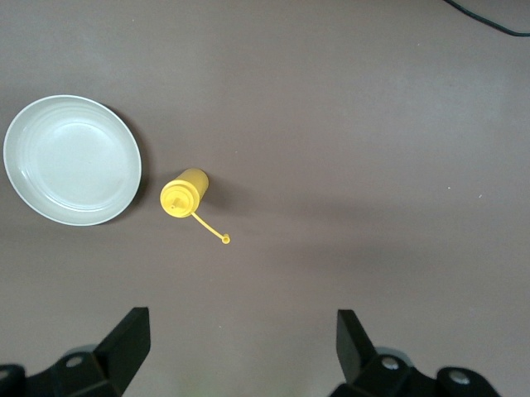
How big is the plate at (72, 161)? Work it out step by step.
Real size ≈ 19.7 cm
Edge pixels: (45, 215), (100, 104)
Size in the image = √((100 - 45)² + (215 - 104)²) = 124 px
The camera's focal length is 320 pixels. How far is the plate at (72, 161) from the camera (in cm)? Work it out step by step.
Depth = focal length × real size / size in the image = 320 × 19.7 / 124 = 50.8 cm
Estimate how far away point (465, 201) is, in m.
0.576
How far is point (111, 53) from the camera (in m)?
0.474
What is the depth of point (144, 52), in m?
0.478
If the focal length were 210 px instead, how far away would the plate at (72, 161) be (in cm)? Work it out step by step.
Depth = focal length × real size / size in the image = 210 × 19.7 / 124 = 33.4 cm
